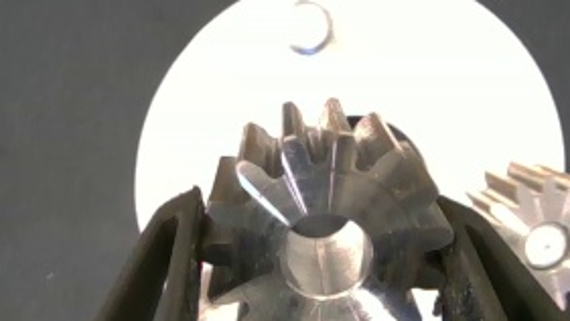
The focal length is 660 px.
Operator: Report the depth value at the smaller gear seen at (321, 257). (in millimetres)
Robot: 110 mm.
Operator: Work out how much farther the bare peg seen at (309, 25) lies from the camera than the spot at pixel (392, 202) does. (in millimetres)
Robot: 101 mm.
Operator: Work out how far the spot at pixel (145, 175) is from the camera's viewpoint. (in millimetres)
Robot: 208 mm.
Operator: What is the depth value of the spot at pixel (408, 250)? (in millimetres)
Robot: 106 mm.
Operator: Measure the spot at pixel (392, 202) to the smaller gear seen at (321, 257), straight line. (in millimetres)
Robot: 15 mm.
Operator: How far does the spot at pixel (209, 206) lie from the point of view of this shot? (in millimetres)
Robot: 106 mm.
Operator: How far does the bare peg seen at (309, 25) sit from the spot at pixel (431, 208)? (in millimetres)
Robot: 110 mm.
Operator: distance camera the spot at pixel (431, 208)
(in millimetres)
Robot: 107 mm.
